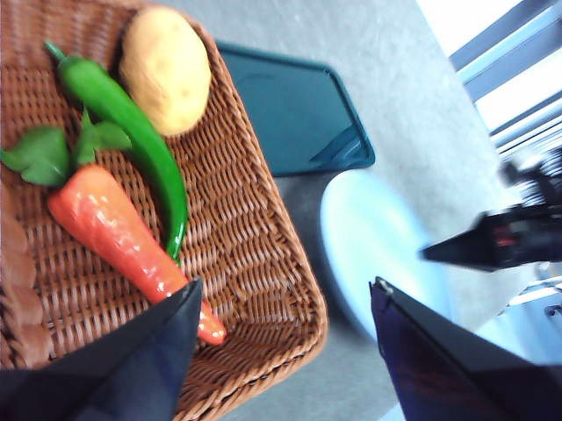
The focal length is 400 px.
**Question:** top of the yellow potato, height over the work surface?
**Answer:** 81 millimetres

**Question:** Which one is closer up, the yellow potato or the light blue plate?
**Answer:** the yellow potato

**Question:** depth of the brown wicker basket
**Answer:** 314 millimetres

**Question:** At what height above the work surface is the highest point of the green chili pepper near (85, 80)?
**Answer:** 45 millimetres

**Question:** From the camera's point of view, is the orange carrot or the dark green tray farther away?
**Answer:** the dark green tray

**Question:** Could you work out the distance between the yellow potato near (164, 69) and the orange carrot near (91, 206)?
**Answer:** 113 millimetres

